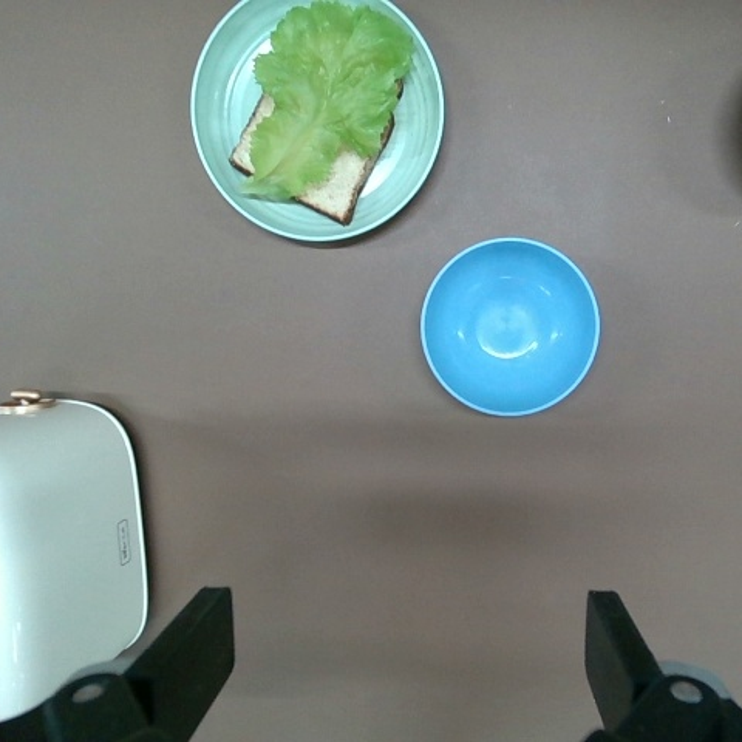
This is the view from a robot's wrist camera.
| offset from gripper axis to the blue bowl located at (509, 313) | right 59 millimetres and up 86 millimetres |
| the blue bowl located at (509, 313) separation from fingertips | 356 millimetres |
